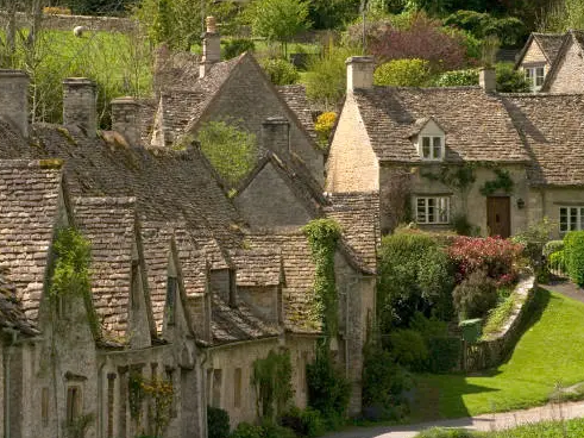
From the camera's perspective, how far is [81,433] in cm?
3982

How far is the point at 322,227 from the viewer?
5919 centimetres

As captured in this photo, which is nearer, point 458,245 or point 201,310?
point 201,310

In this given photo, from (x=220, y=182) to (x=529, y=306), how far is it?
1699cm

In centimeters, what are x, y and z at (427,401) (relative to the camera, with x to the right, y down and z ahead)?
(398, 536, 6284)

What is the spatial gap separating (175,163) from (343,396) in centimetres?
813

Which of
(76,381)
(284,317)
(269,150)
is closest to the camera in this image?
(76,381)

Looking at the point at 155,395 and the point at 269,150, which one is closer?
the point at 155,395

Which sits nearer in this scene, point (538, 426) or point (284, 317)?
point (538, 426)

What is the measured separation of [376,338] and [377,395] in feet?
10.6

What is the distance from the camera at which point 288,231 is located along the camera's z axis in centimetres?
5953

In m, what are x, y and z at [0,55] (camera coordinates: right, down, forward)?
(-10.66, -5.98, 78.15)

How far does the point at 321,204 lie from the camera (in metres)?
66.4

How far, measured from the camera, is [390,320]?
71579 millimetres

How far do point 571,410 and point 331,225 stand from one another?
8.77 metres

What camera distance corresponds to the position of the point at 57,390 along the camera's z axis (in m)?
38.4

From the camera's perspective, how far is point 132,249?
41904 mm

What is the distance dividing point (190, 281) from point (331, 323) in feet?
33.4

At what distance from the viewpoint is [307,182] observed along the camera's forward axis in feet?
227

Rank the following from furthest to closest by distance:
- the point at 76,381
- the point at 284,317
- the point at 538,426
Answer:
the point at 284,317, the point at 538,426, the point at 76,381

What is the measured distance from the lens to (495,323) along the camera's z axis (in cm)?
7327

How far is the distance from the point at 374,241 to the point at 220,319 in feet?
43.0

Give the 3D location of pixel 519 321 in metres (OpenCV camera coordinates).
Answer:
(7.82, 3.54, 73.65)
